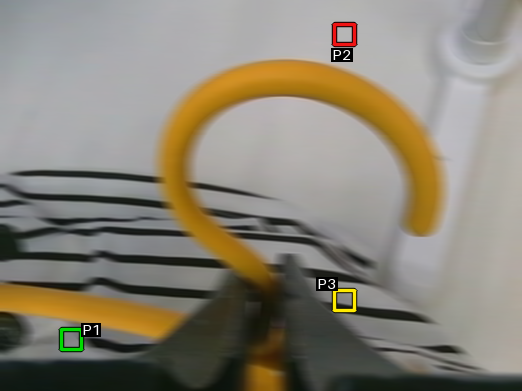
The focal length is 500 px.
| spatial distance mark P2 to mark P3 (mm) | 214 |
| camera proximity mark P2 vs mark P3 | mark P3 |
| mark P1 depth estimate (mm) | 290 |
